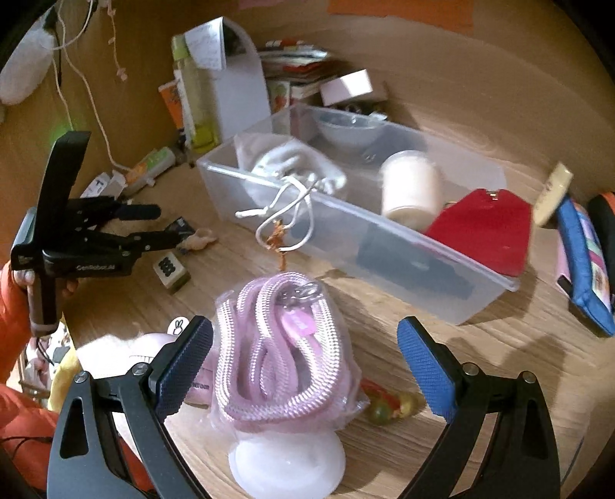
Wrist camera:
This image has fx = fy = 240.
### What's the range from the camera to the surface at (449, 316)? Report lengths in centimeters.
15.3

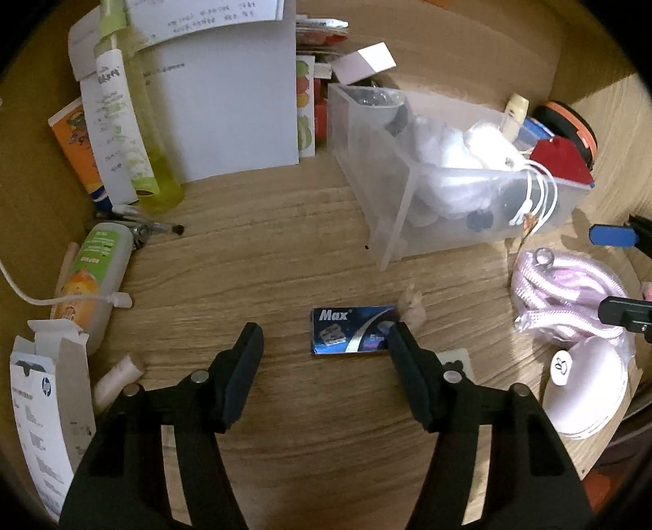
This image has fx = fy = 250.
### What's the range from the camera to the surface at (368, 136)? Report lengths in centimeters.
13.7

